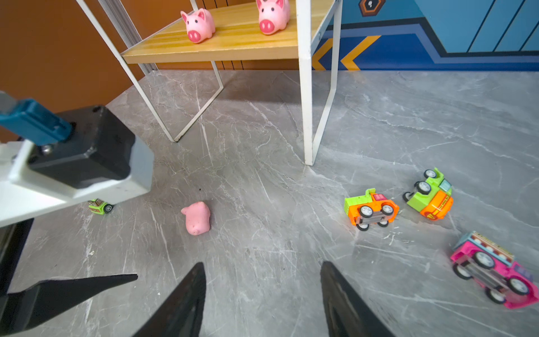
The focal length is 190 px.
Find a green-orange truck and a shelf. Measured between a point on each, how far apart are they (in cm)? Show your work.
Green-orange truck: pixel (428, 195), depth ≈ 20.7 cm
Shelf: pixel (222, 47), depth ≈ 21.5 cm
Offset in the image plane ≈ 27.7 cm
Depth offset = 21.5 − 20.7 = 0.8 cm
Total distance = √(offset in the image plane² + depth offset²) = √(27.7² + 0.8²) = 27.7 cm
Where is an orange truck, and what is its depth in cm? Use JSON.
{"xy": [371, 209], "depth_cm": 20.4}
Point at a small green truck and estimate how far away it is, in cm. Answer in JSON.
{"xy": [100, 207], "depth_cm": 30.2}
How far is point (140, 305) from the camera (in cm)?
21.7
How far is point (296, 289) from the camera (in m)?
0.20
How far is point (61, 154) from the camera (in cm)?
8.6
